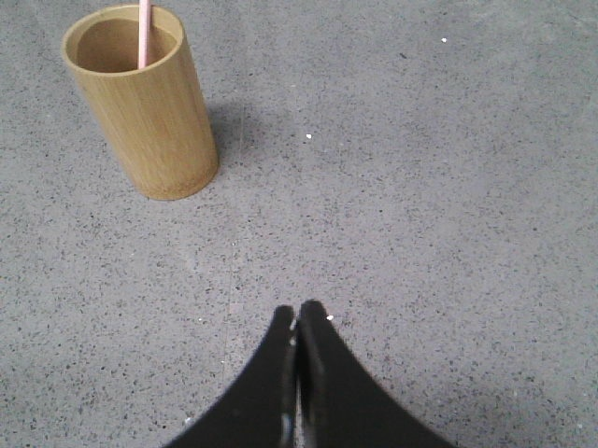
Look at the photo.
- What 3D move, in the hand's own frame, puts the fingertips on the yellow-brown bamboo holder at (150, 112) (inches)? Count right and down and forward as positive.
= (-4.0, -1.0, 8.4)
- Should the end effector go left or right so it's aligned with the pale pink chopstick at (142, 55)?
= left
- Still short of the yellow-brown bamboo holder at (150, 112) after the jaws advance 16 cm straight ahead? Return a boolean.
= true
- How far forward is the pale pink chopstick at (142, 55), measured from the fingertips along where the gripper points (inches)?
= 9.9
